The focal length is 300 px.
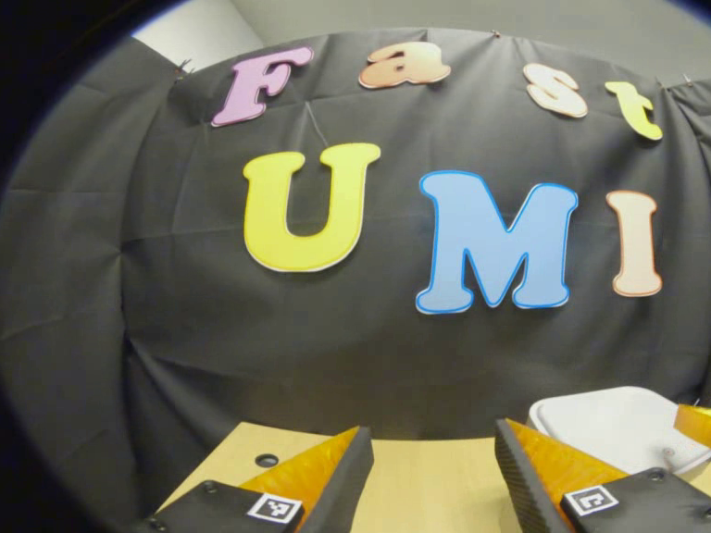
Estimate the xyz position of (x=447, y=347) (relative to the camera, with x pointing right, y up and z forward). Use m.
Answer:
(0.200, -0.204, 0.609)

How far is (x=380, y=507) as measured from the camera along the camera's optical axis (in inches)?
15.37

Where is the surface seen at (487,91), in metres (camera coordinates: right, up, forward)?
(0.310, 0.555, 0.613)

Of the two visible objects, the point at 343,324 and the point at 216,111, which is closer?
the point at 343,324

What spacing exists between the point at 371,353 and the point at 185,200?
2.348 feet

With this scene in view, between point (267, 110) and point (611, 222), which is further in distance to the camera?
point (267, 110)

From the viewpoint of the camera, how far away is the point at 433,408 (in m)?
0.611

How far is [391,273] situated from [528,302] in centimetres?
31.9

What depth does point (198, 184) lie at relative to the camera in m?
0.751

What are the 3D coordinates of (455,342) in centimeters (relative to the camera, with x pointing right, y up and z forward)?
(21.7, -19.2, 60.6)

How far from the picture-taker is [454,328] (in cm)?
60.8

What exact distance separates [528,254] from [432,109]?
0.476 metres

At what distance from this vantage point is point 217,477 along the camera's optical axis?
466 millimetres

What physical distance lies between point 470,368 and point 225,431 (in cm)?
76.4

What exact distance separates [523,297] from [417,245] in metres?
0.274

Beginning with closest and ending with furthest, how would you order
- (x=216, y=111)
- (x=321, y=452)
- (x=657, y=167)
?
(x=321, y=452)
(x=657, y=167)
(x=216, y=111)

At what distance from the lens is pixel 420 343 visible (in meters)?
0.620

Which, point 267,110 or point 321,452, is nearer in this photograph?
point 321,452

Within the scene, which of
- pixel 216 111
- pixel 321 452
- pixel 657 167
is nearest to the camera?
pixel 321 452

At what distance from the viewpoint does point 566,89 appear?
548 millimetres

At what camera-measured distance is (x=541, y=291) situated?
0.568m

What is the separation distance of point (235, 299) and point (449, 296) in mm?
515

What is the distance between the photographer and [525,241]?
1.903ft
